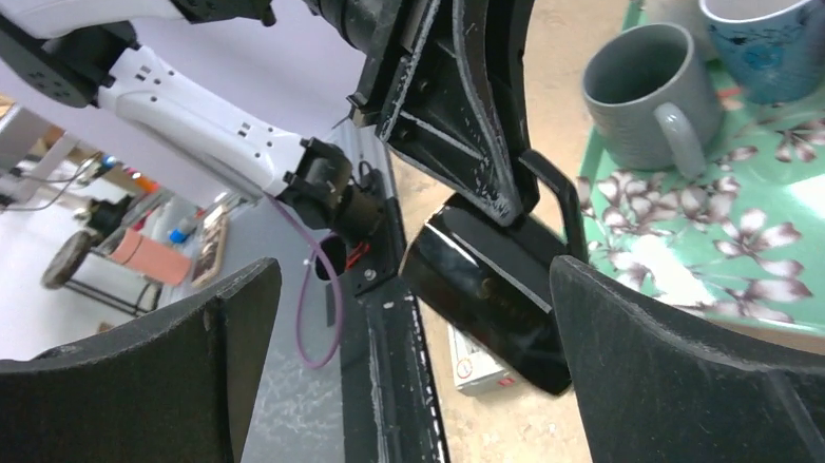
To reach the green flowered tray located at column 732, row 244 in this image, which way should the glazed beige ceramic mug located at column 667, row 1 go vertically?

Down

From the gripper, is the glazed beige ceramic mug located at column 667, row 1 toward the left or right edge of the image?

Right

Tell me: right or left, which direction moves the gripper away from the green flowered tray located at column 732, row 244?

Left

